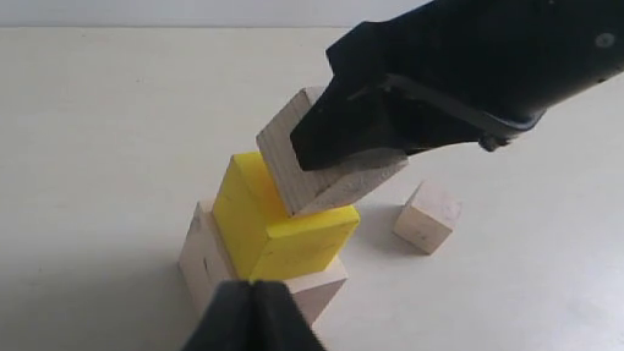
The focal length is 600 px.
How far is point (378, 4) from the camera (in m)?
0.713
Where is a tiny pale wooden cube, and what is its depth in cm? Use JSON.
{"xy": [428, 218], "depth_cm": 50.6}
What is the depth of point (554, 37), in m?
0.216
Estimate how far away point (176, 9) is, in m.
0.623
